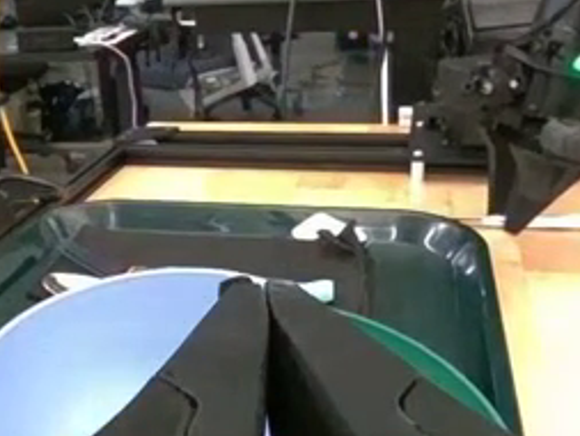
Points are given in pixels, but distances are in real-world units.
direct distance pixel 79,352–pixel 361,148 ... 48.3 cm
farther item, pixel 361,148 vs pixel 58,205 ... pixel 361,148
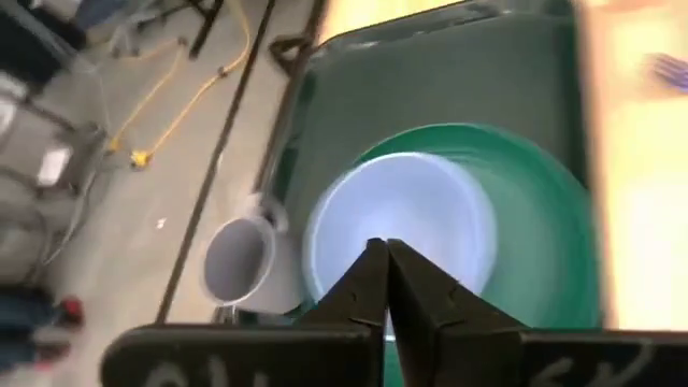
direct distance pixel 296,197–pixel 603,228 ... 32.4 cm
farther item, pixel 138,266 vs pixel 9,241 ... pixel 9,241
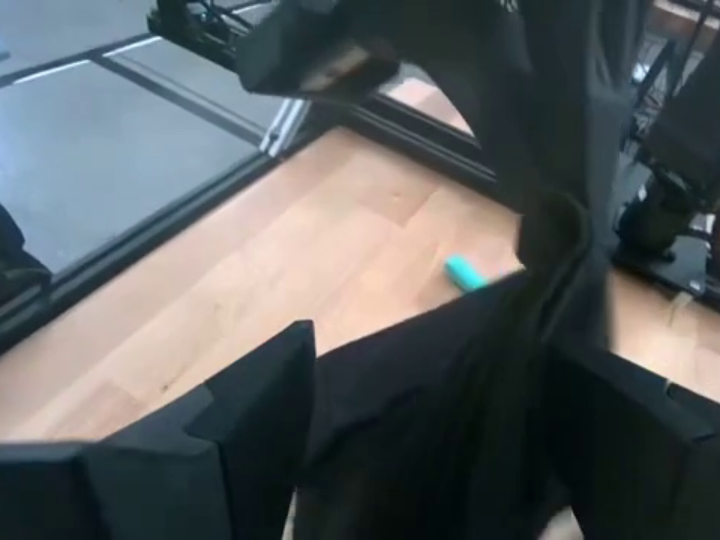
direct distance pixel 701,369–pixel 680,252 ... 12.5 cm
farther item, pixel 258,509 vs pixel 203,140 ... pixel 203,140
